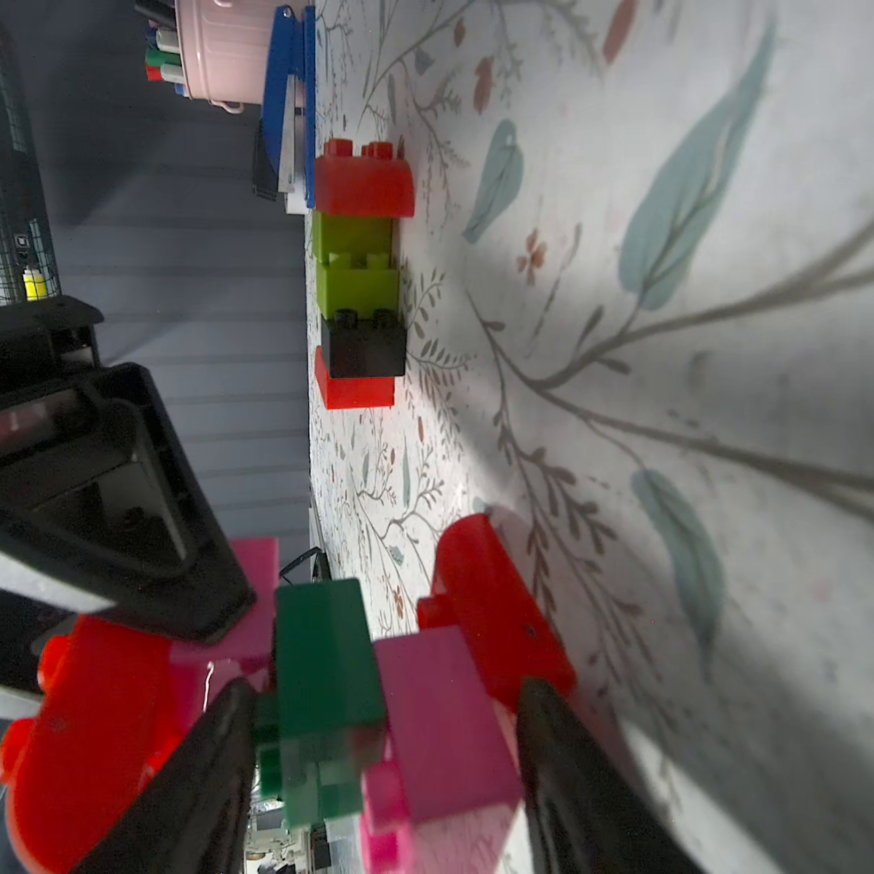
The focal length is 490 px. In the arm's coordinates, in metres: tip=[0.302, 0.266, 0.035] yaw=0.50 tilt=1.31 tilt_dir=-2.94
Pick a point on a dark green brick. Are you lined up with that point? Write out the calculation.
Dark green brick: at (323, 651)
Spot straight below the gripper: (397, 708)
Offset right in the image ≈ -0.010 m
Offset up in the image ≈ 0.007 m
Image right, in the arm's axes = (cos(yaw), sin(yaw)) = (cos(0.50), sin(0.50)) = (0.878, 0.479)
Image up, in the arm's axes = (-sin(yaw), cos(yaw)) = (-0.479, 0.878)
Move = offset right × image right + offset up × image up = -0.010 × (0.878, 0.479) + 0.007 × (-0.479, 0.878) = (-0.012, 0.001) m
Goal = tip + move = (0.302, 0.266) + (-0.012, 0.001) = (0.290, 0.267) m
Length of the move = √((-0.012)² + 0.001²) = 0.012 m
Lined up (within 0.02 m)? 0.012 < 0.02, so yes
